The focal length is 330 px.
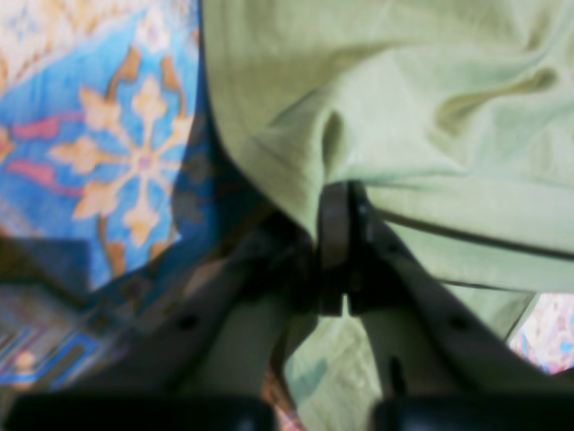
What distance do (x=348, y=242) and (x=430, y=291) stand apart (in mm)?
35

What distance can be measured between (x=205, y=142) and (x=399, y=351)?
118mm

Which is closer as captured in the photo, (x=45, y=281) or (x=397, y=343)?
(x=397, y=343)

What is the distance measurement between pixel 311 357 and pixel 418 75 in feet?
0.53

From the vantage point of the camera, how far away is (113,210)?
0.457 feet

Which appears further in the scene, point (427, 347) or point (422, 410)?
point (427, 347)

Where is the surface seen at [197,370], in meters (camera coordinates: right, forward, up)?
(-0.015, 0.056, -0.026)

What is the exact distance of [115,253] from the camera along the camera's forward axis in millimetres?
140

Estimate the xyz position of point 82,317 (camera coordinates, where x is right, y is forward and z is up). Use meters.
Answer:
(-0.078, 0.136, -0.040)

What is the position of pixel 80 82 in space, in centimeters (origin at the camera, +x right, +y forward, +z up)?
(-7.7, 13.5, 5.0)

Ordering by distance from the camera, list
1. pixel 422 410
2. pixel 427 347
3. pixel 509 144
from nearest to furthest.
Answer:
1. pixel 422 410
2. pixel 427 347
3. pixel 509 144

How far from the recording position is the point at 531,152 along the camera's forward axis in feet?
0.72

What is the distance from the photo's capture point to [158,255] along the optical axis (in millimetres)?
145

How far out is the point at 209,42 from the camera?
149 millimetres

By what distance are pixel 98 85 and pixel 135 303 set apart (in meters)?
0.09

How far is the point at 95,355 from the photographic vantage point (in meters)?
0.14

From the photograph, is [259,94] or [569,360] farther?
[569,360]

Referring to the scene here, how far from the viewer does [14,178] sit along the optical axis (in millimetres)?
129

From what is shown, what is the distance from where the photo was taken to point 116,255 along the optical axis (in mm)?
140

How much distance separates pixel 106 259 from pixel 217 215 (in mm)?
46

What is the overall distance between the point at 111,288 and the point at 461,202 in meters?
0.19

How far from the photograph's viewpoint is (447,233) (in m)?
0.19

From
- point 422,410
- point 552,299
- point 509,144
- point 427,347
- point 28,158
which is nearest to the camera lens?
point 422,410
